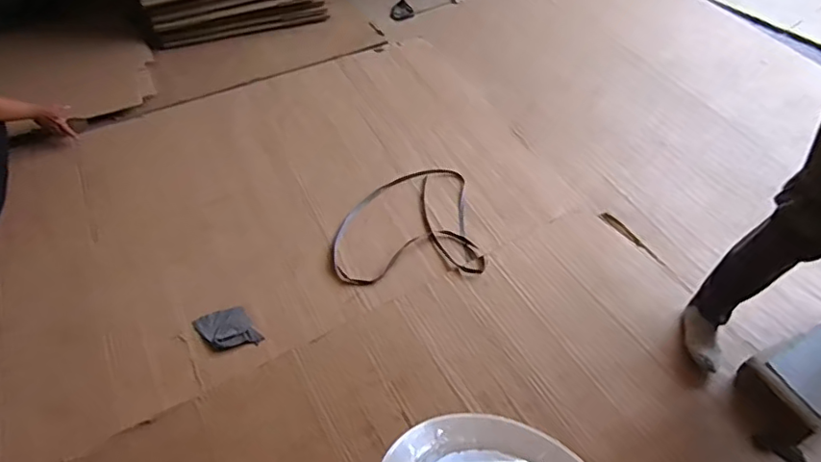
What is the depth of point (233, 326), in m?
1.533
